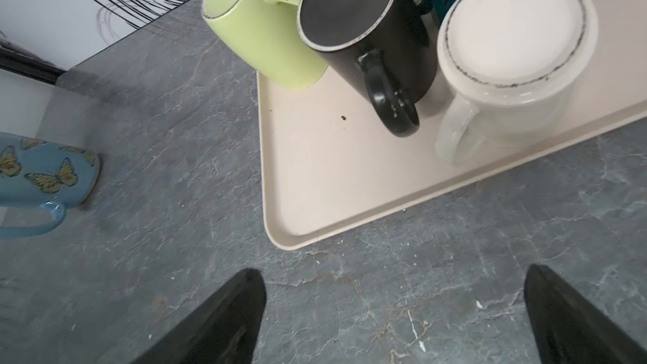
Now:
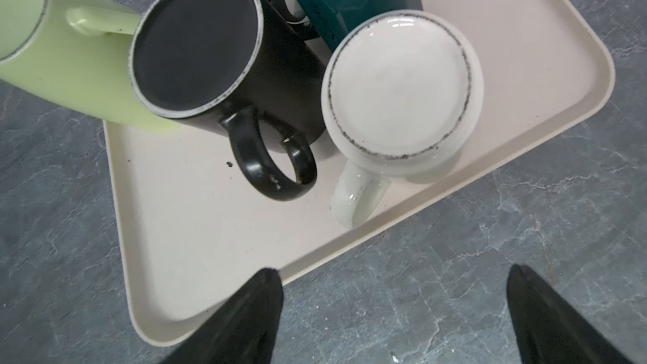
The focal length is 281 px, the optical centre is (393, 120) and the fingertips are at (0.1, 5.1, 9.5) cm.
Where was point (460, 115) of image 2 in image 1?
[573, 50]
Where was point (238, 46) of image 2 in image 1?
out of view
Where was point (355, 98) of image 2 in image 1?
[469, 38]
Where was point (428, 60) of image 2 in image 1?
[542, 2]
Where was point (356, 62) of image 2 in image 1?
[473, 7]
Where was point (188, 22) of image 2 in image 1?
out of view
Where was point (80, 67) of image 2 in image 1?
[259, 25]
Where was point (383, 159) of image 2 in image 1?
[493, 88]
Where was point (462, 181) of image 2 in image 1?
[560, 143]
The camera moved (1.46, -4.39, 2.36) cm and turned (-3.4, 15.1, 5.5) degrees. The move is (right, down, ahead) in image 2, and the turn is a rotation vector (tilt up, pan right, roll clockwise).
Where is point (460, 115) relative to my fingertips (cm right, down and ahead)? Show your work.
In image 1: (573, 50)
Lens distortion: small
Without the rotation = (573, 50) rotated by (3.4, -15.1, -5.5) degrees = (477, 29)
Shift in y = 29 - 115 = -86 px
Pixels from centre = 29 - 120 = -91 px
Depth = (focal length * move down - pixels from centre * move ahead) / shift = (281 * (-4.39) - (-91) * 2.36) / (-86) = (-1233.59 - (-214.76)) / (-86) = -1018.83 / (-86) = 11.8 cm
Right of the camera = (x - centre x) * depth / focal length = (460 - 393) * 11.8 / 281 = 2.8 cm
Down from the camera = (y - centre y) * depth / focal length = (115 - 120) * 11.8 / 281 = -0.2 cm
Offset = (right, down, depth) - fingertips = (2.8, -0.2, 11.8) - (0.1, 5.1, 9.5) = (2.7, -5.3, 2.3) cm
Between the fingers? no
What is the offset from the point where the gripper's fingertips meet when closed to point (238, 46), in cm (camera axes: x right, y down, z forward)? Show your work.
In image 1: out of view, so can't triangulate
Depth by eye ≈ 14.0 cm
Right of the camera ≈ -7.7 cm
Down from the camera ≈ -3.4 cm
Offset = (right, down, depth) - fingertips = (-7.7, -3.4, 14.0) - (0.1, 5.1, 9.5) = (-7.8, -8.5, 4.5) cm
Between the fingers? no
